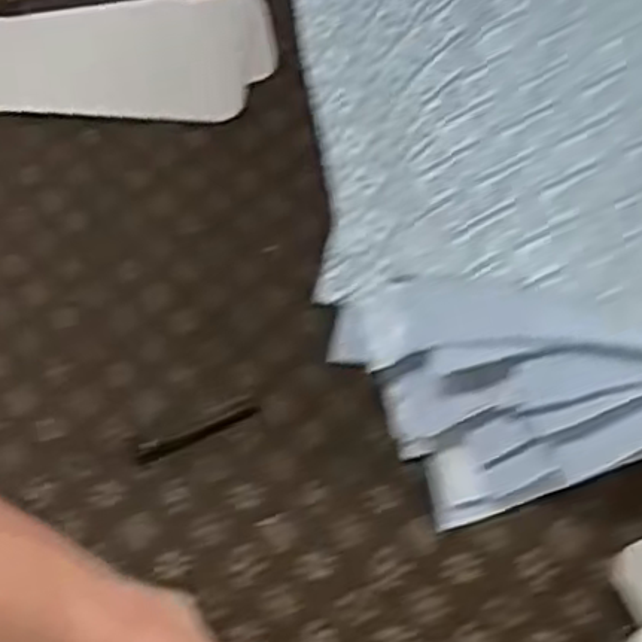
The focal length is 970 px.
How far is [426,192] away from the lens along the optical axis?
0.671m

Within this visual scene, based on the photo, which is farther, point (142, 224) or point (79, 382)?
point (142, 224)

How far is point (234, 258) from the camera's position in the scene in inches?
30.27

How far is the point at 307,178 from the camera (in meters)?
0.803

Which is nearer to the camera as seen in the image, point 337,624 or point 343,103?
point 337,624

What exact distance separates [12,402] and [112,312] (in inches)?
4.11

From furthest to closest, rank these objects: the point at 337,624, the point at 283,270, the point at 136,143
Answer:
the point at 136,143 > the point at 283,270 > the point at 337,624

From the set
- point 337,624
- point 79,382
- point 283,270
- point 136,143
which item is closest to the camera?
point 337,624

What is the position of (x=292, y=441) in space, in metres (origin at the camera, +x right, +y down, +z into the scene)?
(-0.020, 0.084, 0.680)

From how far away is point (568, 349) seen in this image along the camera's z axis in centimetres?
58.9

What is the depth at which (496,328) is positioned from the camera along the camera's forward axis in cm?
59.6

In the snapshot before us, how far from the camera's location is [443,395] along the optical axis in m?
0.634

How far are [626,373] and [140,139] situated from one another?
465 mm

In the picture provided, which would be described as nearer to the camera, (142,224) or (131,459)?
(131,459)

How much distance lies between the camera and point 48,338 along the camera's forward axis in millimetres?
724

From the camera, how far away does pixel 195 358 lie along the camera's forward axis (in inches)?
28.24

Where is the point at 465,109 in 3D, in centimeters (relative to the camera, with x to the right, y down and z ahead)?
(10.3, -15.2, 69.8)

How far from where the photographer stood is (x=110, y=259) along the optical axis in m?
0.762

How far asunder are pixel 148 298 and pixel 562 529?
34.6 centimetres

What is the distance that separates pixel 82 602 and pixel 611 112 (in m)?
0.474

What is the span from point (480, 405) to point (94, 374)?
0.275 metres

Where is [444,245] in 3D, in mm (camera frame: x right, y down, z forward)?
(81, -50, 639)

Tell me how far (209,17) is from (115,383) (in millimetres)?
397
